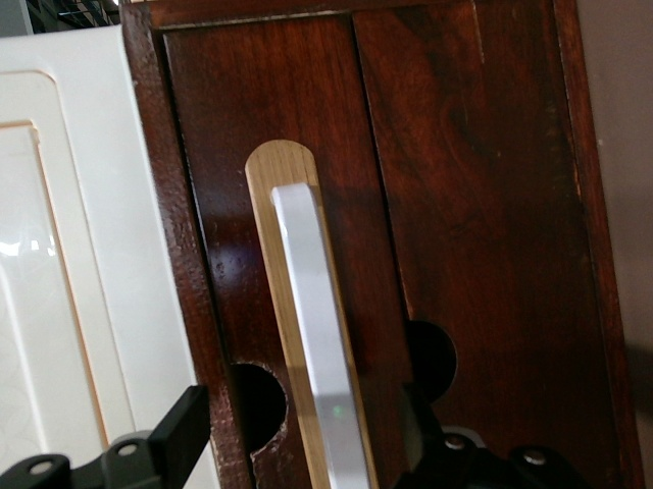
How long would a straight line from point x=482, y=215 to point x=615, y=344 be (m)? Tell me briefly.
The straight-line distance between point x=482, y=215 and point x=615, y=344 is 0.094 metres.
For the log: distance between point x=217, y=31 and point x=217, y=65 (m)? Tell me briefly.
The distance from point x=217, y=31 to point x=217, y=65 is 0.013 metres.
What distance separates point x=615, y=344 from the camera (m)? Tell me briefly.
The distance between the lens and point x=615, y=344 is 0.189 metres.
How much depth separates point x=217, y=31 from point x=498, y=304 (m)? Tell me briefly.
Behind point x=217, y=31, at a greater camera distance, sits point x=498, y=304, by 0.025 metres.
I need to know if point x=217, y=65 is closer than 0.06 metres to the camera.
no
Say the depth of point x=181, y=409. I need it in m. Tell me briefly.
From where the picture was taken, point x=181, y=409 is about 0.130 metres away.
